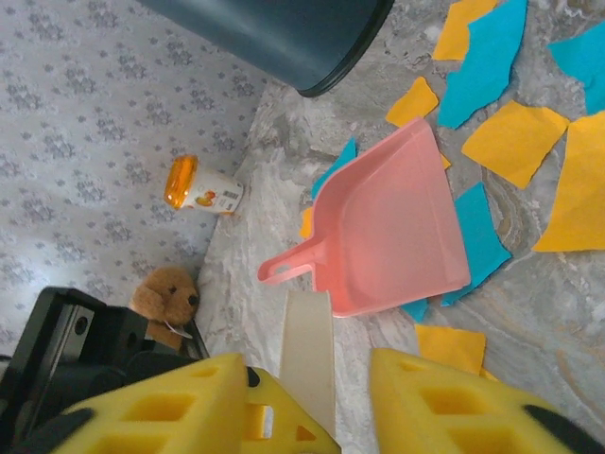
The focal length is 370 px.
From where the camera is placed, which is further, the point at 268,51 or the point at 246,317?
the point at 246,317

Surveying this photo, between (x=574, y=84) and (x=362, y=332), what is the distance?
0.711 feet

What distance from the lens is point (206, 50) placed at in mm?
682

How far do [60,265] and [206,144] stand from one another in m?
0.340

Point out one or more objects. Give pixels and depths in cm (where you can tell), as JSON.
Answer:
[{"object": "cream strip", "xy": [307, 331]}, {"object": "paper scraps", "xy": [515, 142], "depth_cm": 22.7}, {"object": "pink dustpan", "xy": [388, 227], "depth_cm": 30.5}]

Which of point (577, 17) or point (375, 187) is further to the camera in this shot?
point (375, 187)

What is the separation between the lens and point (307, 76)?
462 millimetres

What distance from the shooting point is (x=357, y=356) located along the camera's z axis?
0.966 feet

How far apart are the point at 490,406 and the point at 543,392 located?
0.503 ft

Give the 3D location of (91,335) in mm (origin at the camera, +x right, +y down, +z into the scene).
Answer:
(-75, 38, 129)

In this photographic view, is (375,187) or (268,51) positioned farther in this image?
(268,51)

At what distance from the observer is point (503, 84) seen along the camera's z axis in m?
0.247

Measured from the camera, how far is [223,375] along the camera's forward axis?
7.7cm

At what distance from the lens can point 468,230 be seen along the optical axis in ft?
0.790

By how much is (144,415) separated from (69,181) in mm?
681

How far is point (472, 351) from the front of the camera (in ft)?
0.705

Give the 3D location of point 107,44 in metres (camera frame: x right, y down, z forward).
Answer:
(-0.330, -0.306, 0.614)

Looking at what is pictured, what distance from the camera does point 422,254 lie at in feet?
0.874
